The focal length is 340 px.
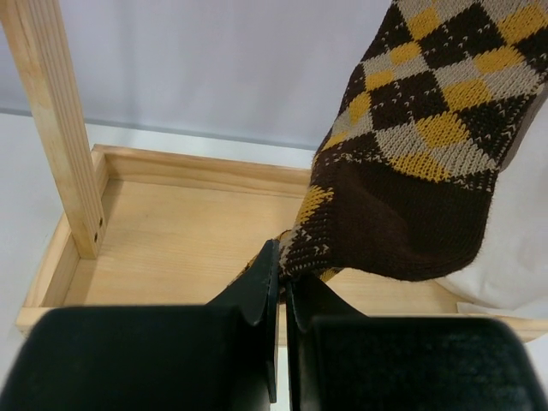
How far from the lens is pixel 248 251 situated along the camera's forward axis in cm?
42.5

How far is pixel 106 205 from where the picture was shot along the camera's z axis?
1.381ft

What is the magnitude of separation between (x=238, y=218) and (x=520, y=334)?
14.98 inches

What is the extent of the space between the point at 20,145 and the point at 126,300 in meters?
0.293

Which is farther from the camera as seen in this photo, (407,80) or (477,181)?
(407,80)

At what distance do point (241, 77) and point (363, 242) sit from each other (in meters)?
0.491

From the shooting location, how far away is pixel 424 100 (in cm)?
11.5

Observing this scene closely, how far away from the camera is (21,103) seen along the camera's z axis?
1.700ft

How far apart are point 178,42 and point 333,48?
232mm

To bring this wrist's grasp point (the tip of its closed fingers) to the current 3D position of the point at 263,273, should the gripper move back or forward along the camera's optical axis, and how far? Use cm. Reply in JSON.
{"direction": "back", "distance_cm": 4.6}

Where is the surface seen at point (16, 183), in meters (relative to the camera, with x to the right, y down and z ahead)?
(-0.331, -0.028, 0.417)

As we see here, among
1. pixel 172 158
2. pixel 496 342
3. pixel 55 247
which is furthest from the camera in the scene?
pixel 172 158

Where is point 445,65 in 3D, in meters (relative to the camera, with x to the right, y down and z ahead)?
(0.058, -0.049, 0.116)

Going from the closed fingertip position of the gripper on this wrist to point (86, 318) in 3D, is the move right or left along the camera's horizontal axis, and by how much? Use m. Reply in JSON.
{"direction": "left", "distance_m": 0.021}

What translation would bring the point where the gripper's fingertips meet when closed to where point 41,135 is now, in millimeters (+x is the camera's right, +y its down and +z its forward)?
(-180, -72, 100)

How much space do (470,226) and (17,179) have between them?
50.9 centimetres

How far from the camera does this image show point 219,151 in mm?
553

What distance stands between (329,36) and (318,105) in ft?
0.383

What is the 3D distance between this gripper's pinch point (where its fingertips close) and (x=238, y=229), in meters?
0.301

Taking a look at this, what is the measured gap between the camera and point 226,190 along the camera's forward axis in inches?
19.07

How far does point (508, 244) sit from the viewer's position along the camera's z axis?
39.2 cm

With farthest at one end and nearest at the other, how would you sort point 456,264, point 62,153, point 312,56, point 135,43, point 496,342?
point 312,56 → point 135,43 → point 62,153 → point 456,264 → point 496,342

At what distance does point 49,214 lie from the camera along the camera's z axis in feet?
1.309

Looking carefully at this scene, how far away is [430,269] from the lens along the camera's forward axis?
9.4 centimetres

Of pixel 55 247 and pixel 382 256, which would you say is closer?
pixel 382 256

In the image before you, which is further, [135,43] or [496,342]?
[135,43]

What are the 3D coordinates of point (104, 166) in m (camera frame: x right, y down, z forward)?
(-0.222, -0.050, 0.423)
